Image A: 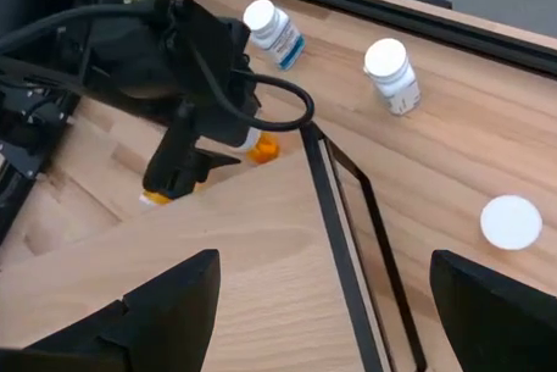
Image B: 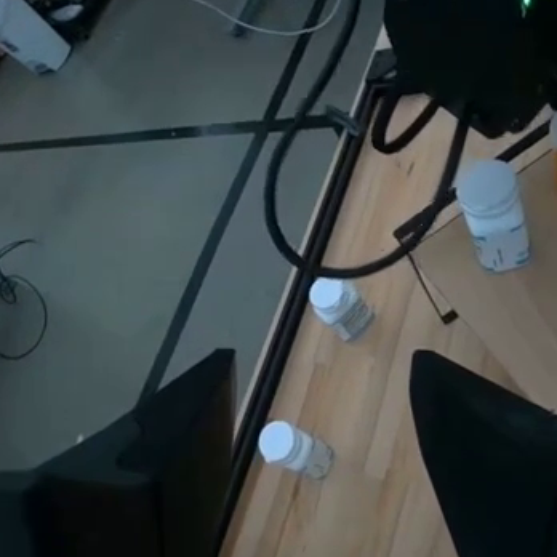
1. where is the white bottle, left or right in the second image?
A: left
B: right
B
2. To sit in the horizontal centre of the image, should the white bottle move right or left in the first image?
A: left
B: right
A
